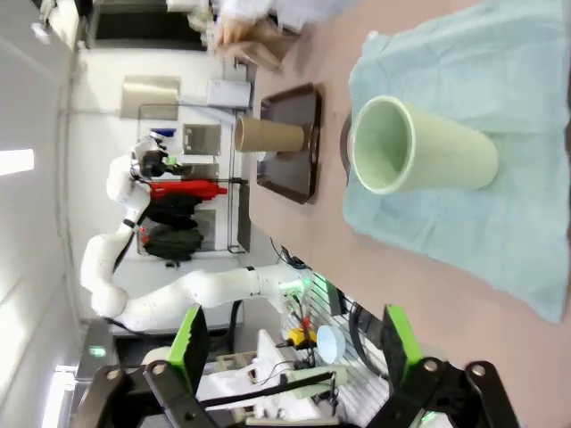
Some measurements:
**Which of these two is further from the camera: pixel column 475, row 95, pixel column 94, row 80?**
Pixel column 94, row 80 is further away.

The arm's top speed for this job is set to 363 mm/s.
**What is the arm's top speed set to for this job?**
The arm's top speed is set to 363 mm/s.

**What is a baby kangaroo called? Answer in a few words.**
A joey

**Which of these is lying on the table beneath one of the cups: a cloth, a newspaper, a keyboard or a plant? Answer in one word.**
Cloth

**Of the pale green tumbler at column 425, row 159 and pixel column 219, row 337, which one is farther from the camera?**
That's pixel column 219, row 337.

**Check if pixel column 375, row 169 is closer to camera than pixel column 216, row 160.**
Yes.

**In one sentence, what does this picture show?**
A gripper's view of a tabletop with a pale green cup on a light blue cloth, a brown cup by a dark tray, and a white robot arm in the background.

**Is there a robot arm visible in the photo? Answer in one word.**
Yes

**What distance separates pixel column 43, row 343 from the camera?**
Close to 8 ft.

